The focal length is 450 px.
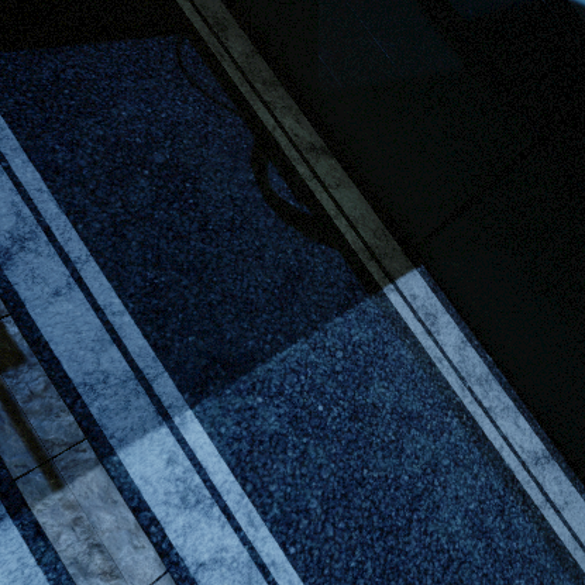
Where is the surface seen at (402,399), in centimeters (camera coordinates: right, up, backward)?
(128, -125, -506)

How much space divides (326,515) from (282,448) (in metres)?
0.75

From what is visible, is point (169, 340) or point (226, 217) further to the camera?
point (226, 217)

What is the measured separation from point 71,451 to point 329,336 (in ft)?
8.97

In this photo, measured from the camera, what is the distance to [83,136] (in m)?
5.03

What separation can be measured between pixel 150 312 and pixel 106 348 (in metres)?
0.53

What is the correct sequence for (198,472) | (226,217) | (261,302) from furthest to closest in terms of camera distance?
1. (226,217)
2. (261,302)
3. (198,472)

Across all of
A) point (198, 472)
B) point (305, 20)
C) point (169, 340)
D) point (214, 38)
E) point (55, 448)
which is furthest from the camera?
point (214, 38)

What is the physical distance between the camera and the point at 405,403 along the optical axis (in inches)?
199

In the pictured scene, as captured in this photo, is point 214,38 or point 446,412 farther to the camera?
point 214,38

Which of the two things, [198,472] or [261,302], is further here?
[261,302]

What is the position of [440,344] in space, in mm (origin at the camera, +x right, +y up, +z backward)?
(1907, -682, -5638)

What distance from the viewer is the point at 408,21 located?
502cm

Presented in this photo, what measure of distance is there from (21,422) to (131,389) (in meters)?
0.84

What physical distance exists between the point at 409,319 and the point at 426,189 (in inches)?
64.2

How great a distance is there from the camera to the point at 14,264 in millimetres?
4194

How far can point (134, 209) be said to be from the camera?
4.87 m

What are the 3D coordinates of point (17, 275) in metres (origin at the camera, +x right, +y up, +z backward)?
(-2.43, 0.13, -4.17)

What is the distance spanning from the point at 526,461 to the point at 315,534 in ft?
9.83

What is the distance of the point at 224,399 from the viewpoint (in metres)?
4.31

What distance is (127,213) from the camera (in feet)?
15.8

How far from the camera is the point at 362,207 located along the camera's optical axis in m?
6.18

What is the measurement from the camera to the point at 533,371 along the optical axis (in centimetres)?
545
